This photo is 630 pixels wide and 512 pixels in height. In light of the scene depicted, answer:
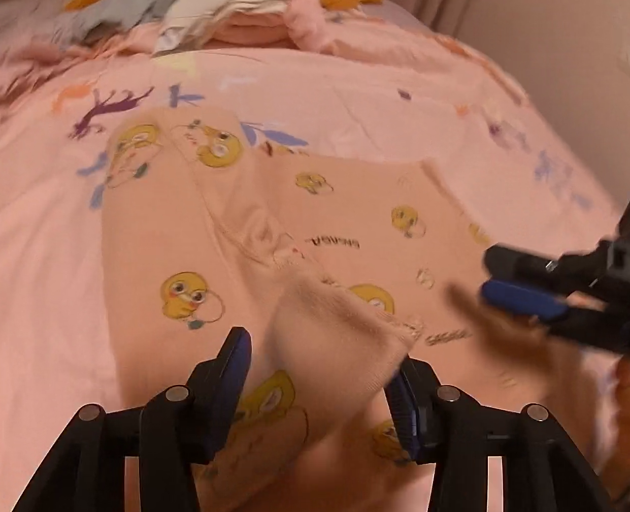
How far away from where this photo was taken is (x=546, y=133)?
0.587 meters

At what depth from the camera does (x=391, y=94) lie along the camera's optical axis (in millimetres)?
437

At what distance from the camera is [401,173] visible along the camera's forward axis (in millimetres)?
258

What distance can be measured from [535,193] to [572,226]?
0.077 meters

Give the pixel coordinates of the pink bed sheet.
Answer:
(14, 231)

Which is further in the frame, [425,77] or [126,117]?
[425,77]

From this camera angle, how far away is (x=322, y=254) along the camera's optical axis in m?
0.189

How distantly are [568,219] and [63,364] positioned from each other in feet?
1.873

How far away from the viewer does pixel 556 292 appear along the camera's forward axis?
13.1cm

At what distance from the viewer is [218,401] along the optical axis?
0.244ft

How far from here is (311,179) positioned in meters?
0.226

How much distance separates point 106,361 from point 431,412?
0.159 metres

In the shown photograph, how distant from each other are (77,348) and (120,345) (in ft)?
0.122

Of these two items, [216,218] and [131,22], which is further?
[131,22]

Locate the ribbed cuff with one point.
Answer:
(344, 328)

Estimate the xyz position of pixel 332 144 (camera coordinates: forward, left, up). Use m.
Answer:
(0.305, -0.018, 0.114)

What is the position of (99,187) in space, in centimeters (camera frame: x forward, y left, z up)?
(20.4, 17.4, 5.5)

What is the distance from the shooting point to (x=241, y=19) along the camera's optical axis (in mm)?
382

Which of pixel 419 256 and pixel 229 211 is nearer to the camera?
pixel 229 211
